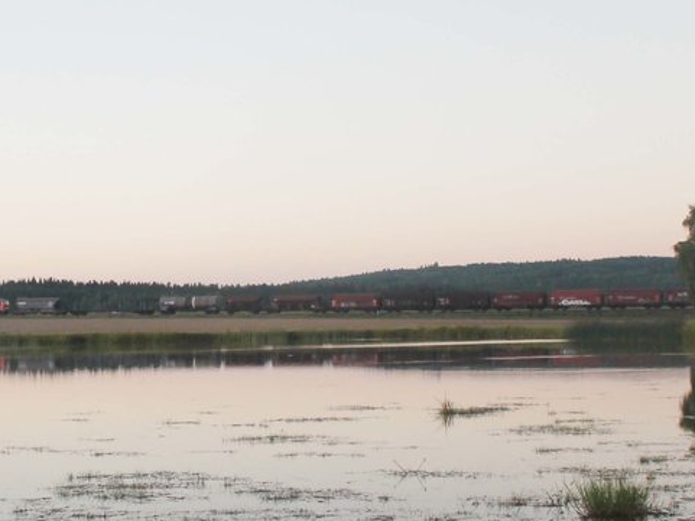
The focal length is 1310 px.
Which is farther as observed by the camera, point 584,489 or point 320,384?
point 320,384

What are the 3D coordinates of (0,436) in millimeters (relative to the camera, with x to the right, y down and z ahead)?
(-7675, 3902, 28812)

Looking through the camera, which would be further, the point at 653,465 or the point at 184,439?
the point at 184,439

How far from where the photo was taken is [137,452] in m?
25.3

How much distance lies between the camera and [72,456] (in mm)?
24599

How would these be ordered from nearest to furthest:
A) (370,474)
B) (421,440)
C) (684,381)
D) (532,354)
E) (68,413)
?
(370,474) < (421,440) < (68,413) < (684,381) < (532,354)

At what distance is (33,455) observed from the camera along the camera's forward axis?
2496 cm

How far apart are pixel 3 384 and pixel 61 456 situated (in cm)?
2368

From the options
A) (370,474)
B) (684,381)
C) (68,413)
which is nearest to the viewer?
(370,474)

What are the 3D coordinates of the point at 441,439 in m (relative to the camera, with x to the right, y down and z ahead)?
(1.88, 3.61, 26.87)

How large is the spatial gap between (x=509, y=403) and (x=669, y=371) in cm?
1814

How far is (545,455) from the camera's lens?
2386 centimetres

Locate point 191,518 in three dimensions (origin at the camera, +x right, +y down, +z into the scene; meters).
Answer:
(-2.06, 3.39, 17.29)

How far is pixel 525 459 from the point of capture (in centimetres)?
2325

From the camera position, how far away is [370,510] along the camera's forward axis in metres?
17.8

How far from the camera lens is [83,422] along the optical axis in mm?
31958

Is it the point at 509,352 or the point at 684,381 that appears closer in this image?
the point at 684,381

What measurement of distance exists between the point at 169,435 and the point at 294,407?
7.85m

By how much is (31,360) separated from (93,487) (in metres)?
49.5

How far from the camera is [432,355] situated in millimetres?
70741

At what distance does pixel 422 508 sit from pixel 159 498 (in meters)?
3.98

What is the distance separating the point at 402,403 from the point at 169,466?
1476 centimetres

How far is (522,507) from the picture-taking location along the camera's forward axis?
17.7 m
